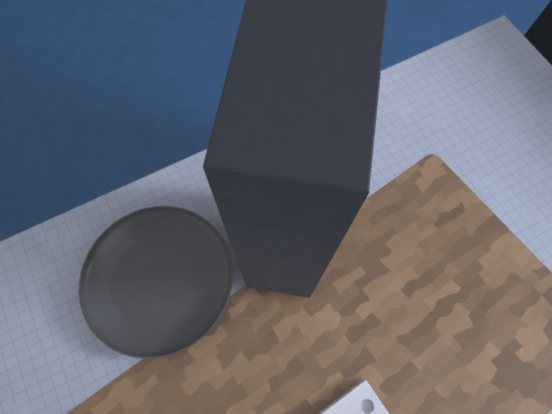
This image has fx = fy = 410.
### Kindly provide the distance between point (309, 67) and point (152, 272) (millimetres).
280mm

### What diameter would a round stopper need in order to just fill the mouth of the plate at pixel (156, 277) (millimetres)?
133mm

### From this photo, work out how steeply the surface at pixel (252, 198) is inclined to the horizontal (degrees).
90°

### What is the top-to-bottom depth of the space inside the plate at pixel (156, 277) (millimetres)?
14mm

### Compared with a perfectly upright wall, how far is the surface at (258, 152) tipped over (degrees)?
90°

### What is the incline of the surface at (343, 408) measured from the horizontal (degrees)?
0°

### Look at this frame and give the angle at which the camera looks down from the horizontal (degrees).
69°

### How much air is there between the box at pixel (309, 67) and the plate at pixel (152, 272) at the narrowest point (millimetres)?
11mm

